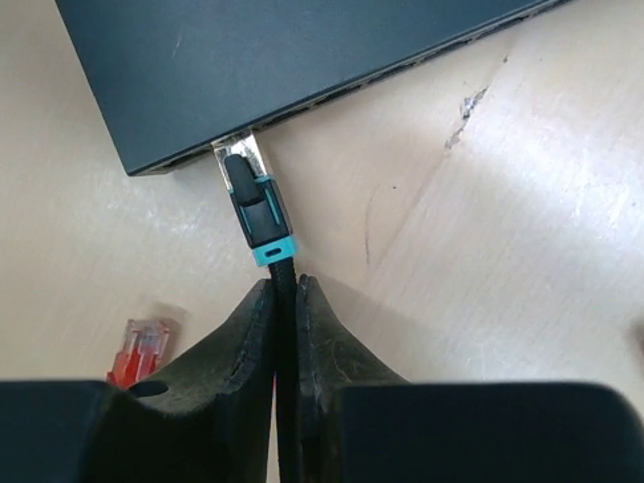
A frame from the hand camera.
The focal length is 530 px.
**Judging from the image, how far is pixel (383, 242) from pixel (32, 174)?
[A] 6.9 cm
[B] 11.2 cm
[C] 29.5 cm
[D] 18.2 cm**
B

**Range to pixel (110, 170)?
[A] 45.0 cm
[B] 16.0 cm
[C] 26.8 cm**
B

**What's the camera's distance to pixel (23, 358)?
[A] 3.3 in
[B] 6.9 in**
B

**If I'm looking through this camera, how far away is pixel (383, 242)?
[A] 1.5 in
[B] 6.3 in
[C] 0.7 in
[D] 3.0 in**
B

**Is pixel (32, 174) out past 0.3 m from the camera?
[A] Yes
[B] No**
B

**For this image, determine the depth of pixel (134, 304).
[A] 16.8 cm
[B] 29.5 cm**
A

